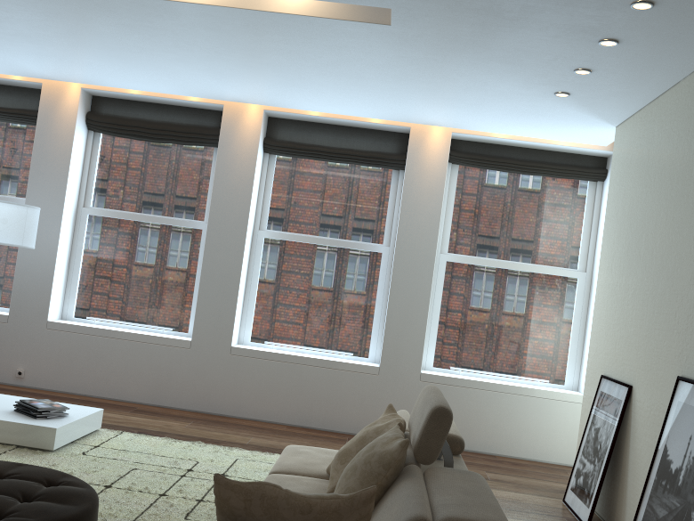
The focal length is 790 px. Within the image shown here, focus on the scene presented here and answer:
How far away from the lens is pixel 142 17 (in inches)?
208

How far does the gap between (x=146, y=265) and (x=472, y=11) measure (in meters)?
4.78

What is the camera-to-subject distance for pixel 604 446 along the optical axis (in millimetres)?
5431

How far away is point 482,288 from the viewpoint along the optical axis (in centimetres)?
787

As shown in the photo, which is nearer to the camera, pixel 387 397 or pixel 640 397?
pixel 640 397

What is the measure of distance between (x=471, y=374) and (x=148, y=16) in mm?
4561

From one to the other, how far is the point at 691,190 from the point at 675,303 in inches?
26.7

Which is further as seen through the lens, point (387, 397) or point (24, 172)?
point (24, 172)

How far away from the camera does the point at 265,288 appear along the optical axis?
797 cm

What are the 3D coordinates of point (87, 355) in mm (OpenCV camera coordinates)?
(-2536, 931, 7687)

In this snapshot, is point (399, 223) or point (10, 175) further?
point (10, 175)

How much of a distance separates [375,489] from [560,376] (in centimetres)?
570

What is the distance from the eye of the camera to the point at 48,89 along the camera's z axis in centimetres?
782

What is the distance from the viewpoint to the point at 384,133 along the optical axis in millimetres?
7928

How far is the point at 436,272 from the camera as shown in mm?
7890

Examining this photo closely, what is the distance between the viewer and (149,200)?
8.10 m

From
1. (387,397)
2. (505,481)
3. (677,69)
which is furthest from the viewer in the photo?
(387,397)

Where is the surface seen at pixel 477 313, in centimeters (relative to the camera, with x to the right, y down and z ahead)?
(130, 53, 786)

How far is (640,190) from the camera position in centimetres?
570

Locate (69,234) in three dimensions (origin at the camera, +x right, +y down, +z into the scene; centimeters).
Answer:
(-282, -26, 799)

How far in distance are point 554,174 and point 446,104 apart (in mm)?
1806

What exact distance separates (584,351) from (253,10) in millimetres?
4760

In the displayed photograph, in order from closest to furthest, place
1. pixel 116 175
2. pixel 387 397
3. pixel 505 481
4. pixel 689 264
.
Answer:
pixel 689 264 → pixel 505 481 → pixel 387 397 → pixel 116 175
